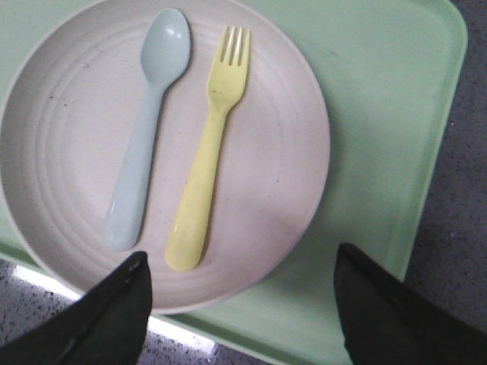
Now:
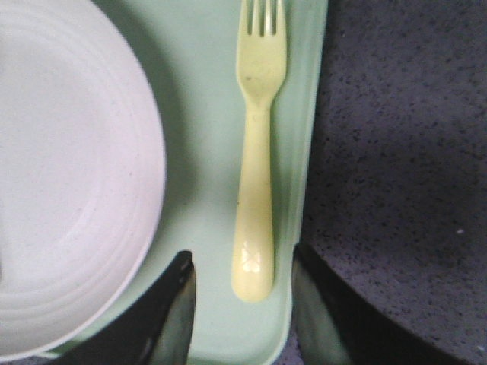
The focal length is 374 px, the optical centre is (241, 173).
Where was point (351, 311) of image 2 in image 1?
on the gripper
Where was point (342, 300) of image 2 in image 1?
on the gripper
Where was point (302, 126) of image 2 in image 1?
[411, 169]
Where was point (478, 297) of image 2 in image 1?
out of view
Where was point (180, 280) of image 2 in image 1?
on the gripper
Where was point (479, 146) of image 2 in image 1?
out of view
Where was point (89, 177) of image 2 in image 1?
[240, 167]
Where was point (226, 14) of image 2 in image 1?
[370, 78]
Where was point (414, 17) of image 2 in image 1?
out of view
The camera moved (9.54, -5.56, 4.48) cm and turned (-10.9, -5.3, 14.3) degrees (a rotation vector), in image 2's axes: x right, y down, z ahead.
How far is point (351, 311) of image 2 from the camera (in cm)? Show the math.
Same point in image 1: it moves with the camera, so can't triangulate
Depth ≈ 7.7 cm
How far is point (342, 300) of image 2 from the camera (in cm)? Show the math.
Same point in image 1: it moves with the camera, so can't triangulate
Depth ≈ 8.2 cm
